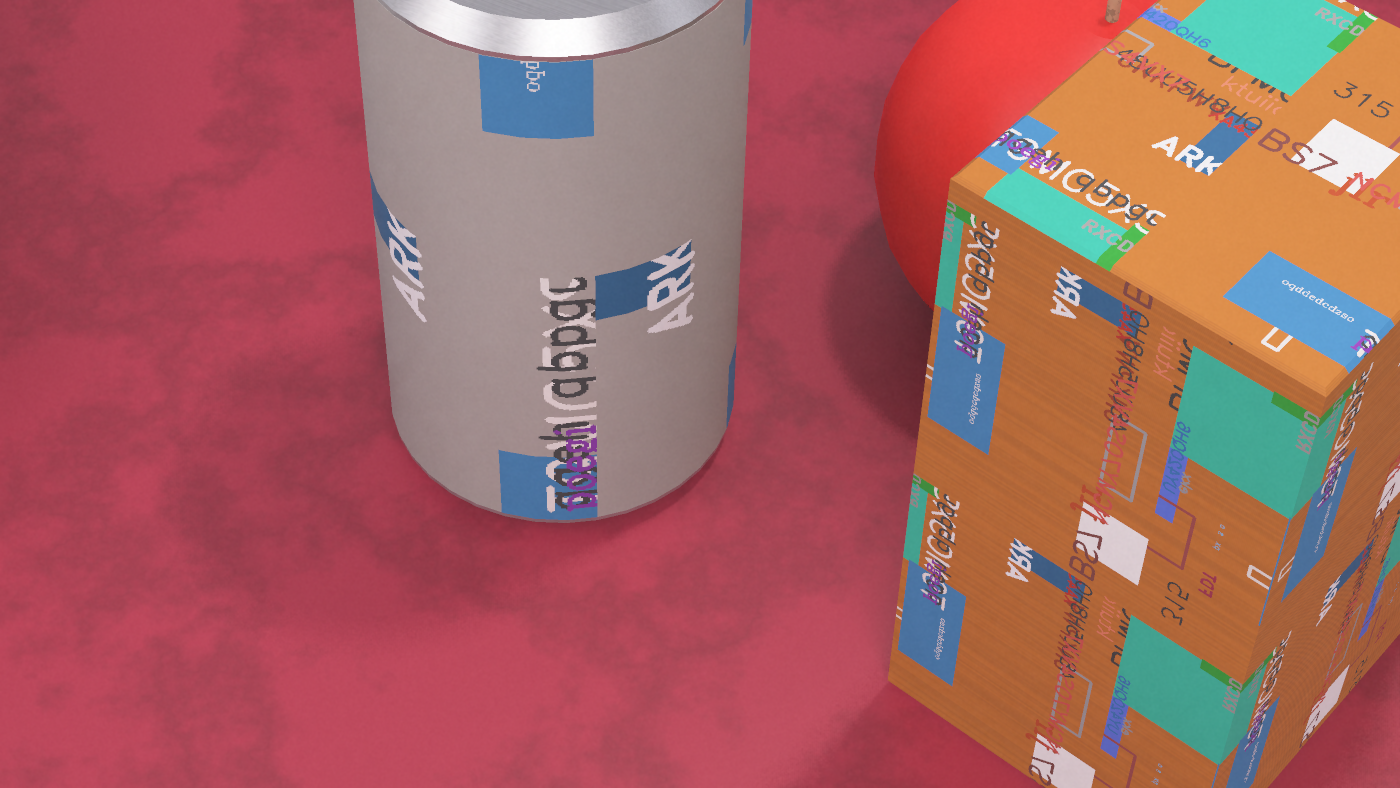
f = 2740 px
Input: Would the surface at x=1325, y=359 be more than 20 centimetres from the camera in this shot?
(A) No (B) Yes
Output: (B) Yes
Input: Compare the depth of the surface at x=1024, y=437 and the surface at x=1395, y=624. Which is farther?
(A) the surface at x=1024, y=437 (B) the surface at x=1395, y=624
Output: (B) the surface at x=1395, y=624
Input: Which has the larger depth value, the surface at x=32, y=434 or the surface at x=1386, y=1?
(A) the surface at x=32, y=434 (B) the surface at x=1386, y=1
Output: (B) the surface at x=1386, y=1
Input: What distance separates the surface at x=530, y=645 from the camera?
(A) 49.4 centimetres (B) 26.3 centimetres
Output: (A) 49.4 centimetres
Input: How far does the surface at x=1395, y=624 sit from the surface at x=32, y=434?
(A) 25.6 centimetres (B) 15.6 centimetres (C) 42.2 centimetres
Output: (A) 25.6 centimetres
